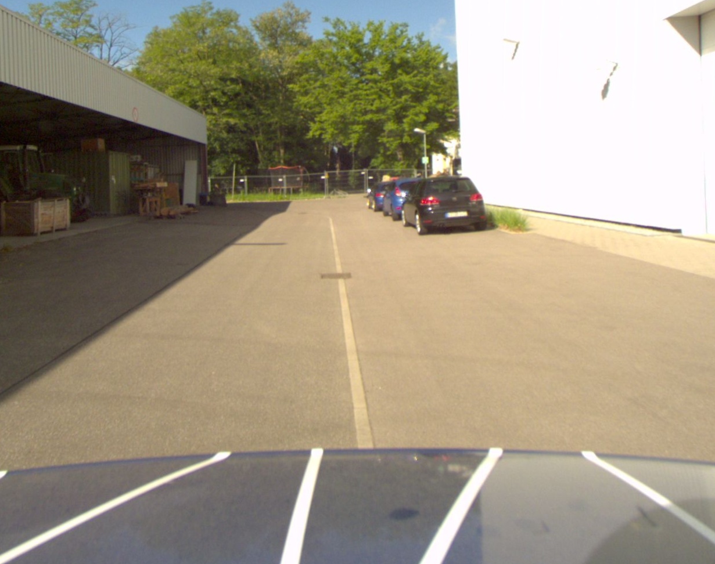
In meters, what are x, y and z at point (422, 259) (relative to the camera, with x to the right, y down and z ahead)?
(1.28, -0.49, 10.82)

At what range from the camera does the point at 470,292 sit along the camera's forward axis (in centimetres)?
777

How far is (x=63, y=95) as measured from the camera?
1363cm

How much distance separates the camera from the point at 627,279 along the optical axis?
26.1 feet

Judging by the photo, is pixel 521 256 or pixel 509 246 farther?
pixel 509 246

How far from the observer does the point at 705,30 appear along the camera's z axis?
10.2 m

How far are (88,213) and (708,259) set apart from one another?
19.0m

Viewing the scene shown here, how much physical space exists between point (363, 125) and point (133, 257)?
124 feet

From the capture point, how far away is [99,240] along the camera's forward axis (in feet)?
47.7

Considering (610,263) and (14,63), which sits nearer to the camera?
(610,263)

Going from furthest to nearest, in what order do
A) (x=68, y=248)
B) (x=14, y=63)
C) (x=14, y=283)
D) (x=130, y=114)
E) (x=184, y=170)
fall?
1. (x=184, y=170)
2. (x=130, y=114)
3. (x=68, y=248)
4. (x=14, y=63)
5. (x=14, y=283)

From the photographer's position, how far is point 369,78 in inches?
1543

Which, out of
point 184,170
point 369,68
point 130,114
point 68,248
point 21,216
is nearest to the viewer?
point 68,248

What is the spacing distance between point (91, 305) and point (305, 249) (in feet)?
20.9

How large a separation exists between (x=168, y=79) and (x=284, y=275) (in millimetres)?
39516

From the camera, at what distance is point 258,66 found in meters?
40.2

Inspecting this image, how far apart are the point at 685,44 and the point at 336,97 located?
3216 cm

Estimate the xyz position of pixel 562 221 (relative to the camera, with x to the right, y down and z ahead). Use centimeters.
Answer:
(583, -181, 1561)

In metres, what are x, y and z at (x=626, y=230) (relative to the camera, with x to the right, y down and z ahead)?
(6.33, -1.31, 13.03)

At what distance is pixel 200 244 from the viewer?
1326cm

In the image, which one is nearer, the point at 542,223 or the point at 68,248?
the point at 68,248

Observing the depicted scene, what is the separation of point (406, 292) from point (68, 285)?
17.8 feet

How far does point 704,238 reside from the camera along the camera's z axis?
11.1 m
